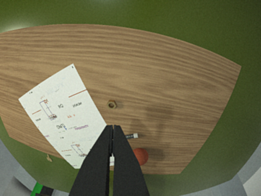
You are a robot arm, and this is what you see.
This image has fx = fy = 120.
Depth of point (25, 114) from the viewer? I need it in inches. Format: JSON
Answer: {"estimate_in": 10.3}
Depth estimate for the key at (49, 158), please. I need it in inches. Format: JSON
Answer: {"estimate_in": 13.7}
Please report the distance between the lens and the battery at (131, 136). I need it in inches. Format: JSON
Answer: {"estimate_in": 10.5}
